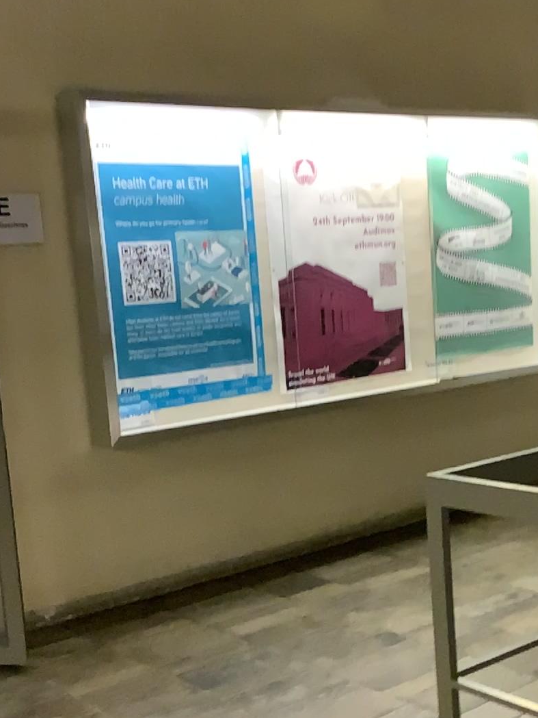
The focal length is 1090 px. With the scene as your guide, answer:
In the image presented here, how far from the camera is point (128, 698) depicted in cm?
373

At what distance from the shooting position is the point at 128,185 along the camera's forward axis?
15.7ft

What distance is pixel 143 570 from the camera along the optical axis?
4967 millimetres

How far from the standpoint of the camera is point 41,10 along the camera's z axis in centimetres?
460

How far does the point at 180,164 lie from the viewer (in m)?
4.97

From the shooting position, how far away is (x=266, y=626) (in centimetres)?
444

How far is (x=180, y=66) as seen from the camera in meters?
4.99

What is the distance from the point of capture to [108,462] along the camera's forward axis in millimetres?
4801

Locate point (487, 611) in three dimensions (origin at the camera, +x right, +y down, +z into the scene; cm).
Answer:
(87, 100, 427)

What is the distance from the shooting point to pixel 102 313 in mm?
4673

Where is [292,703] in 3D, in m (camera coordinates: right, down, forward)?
(0.08, 1.15, 3.59)

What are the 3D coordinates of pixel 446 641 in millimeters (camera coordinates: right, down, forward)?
(469, 746, 2826)
